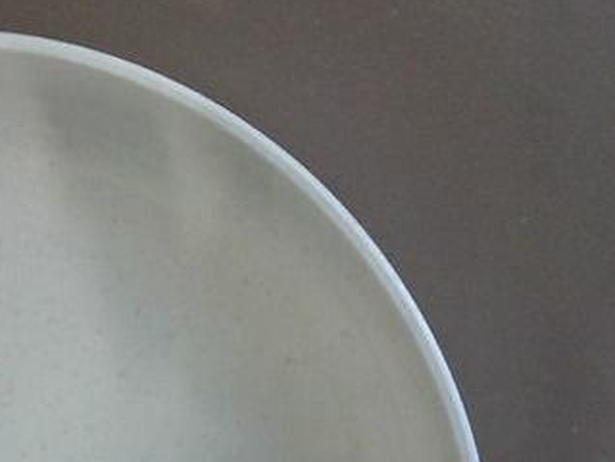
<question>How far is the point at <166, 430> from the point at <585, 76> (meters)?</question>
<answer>0.115</answer>
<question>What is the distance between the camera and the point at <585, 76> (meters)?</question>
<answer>0.172</answer>
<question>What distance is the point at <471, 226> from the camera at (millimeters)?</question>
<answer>182</answer>
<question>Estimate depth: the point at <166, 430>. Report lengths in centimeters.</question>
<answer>19.8</answer>
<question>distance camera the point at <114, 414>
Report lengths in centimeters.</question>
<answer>19.9</answer>
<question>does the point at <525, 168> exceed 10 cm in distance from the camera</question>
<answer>yes</answer>
